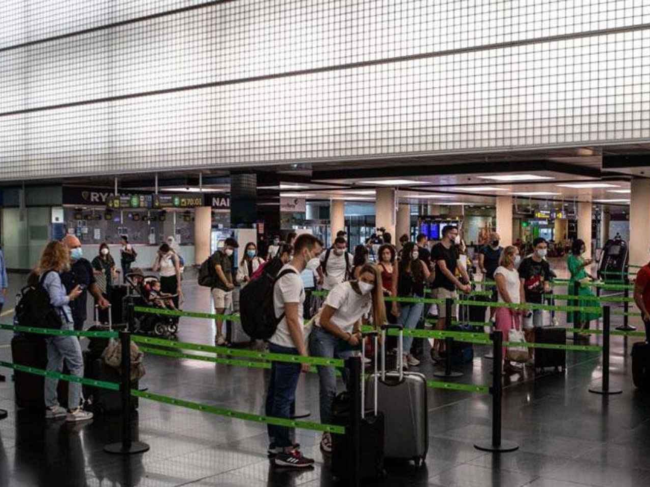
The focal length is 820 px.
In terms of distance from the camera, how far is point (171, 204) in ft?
74.0

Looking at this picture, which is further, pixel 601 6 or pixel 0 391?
pixel 601 6

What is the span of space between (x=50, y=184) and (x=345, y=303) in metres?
23.0

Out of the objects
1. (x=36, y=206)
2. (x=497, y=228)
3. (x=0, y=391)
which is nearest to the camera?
(x=0, y=391)

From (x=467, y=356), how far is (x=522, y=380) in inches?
57.9

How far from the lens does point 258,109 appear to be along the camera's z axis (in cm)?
1951

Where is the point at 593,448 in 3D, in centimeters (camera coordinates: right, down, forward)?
(228, 175, 691)

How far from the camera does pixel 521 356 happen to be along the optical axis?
10.2 meters

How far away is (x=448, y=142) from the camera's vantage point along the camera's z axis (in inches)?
653

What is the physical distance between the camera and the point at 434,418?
8066mm

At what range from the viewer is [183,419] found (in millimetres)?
8177

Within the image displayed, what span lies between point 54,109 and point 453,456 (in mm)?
20396

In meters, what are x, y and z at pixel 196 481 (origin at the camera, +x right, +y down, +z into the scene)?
(-0.95, 1.76, 6.14)

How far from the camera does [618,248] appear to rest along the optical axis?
60.9 ft

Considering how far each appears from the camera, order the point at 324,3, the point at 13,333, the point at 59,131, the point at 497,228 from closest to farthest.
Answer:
the point at 13,333
the point at 324,3
the point at 59,131
the point at 497,228

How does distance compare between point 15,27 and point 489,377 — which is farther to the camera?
point 15,27

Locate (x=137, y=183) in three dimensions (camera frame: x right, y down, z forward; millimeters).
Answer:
(-5901, -1895, 26167)

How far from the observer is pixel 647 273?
9.80 metres

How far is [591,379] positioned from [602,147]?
6503mm

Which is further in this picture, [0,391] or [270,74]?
[270,74]

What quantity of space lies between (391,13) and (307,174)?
6.54 m

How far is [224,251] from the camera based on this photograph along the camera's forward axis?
1375 cm

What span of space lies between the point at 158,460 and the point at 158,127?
15.9 metres
